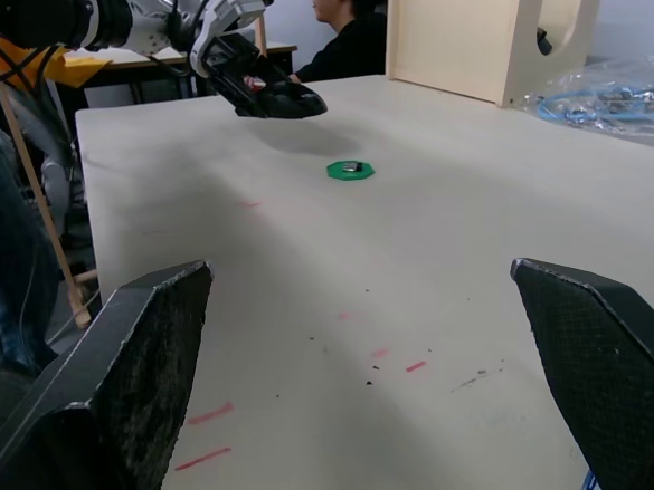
1. Based on this photo, what's the distance between the point at (487, 476) and the point at (208, 166)?
a: 39.9 cm b: 26.6 cm c: 59.9 cm d: 17.7 cm
a: 39.9 cm
2. The point at (128, 315) — depth?
a: 3.2 cm b: 6.6 cm
b: 6.6 cm
3. Which of the point at (193, 37) or the point at (357, 391) is the shorter distance from the camera?
a: the point at (193, 37) b: the point at (357, 391)
b: the point at (357, 391)
4. Need the farther of the point at (208, 166) and the point at (487, 476) from the camera.
a: the point at (208, 166) b: the point at (487, 476)
a: the point at (208, 166)
5. Give me the range from the camera to the point at (532, 281).
a: 9.4 cm b: 19.7 cm c: 4.5 cm d: 2.2 cm
a: 9.4 cm
6. Guess how far the point at (485, 486) is from the lens.
a: 28.1 cm b: 16.3 cm c: 48.2 cm d: 9.5 cm
b: 16.3 cm
7. How far is the point at (357, 391) to the point at (532, 281)?
a: 7.6 cm b: 4.4 cm c: 13.2 cm d: 2.5 cm
c: 13.2 cm
8. Based on this photo, what's the distance between the point at (128, 315) and the point at (193, 37)?
a: 73.3 cm b: 46.4 cm c: 29.4 cm
b: 46.4 cm
